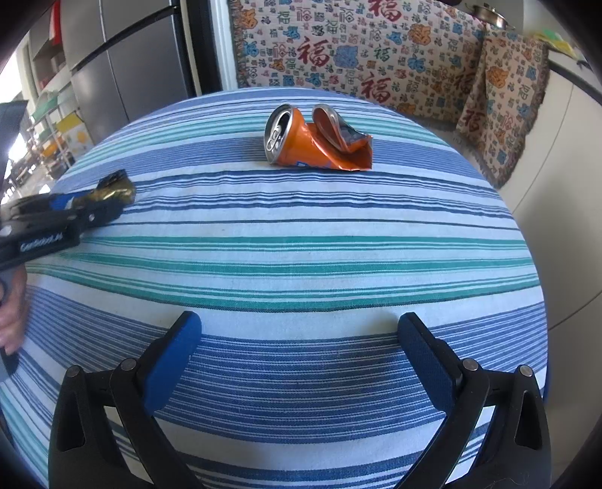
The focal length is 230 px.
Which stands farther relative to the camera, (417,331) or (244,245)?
(244,245)

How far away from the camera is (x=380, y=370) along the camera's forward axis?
9.3cm

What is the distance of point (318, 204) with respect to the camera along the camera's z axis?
0.157 meters

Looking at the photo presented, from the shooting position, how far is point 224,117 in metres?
0.262

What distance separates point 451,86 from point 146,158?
98.7cm

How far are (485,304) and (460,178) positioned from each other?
0.453ft

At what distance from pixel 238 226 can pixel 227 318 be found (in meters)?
0.061

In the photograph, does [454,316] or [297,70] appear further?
[297,70]

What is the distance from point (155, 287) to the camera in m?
0.118

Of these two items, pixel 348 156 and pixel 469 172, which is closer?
pixel 348 156

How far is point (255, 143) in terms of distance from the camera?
211 millimetres

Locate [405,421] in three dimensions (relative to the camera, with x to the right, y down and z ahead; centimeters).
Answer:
(4.9, 7.9, 7.6)

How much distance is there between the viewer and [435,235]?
0.140 meters

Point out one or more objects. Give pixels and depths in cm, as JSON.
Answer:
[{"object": "crushed orange can", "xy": [316, 140], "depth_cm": 15.8}]

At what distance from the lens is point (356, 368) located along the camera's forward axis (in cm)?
9.4

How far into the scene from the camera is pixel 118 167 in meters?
0.208

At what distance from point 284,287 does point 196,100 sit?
402 mm

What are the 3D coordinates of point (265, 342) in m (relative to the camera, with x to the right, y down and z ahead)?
(-0.016, 0.044, 0.102)
